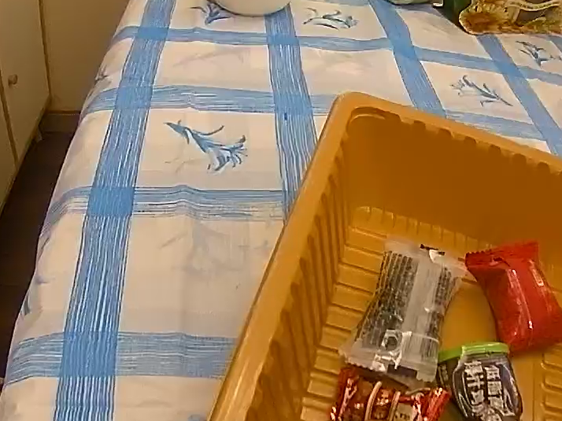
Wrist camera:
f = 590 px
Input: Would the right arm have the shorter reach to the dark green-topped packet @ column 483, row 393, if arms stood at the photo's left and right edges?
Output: yes
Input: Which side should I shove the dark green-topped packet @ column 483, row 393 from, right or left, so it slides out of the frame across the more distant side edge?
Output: right
